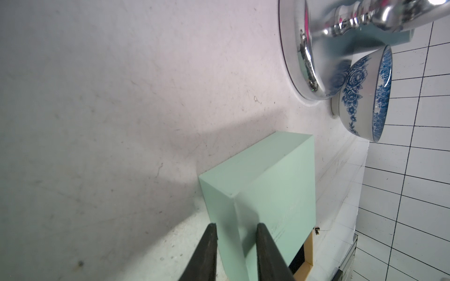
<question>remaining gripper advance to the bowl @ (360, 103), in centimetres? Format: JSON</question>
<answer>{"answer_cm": 12.8}</answer>
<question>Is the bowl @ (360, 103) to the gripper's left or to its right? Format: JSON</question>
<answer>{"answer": "right"}</answer>
